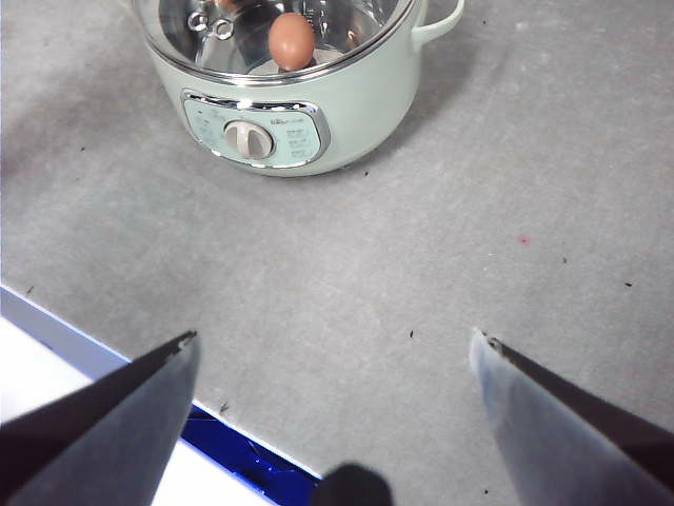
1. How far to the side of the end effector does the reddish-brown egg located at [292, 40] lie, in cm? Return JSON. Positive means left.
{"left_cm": 4.7}
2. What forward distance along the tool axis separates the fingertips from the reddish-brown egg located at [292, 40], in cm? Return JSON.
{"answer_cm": 34.9}
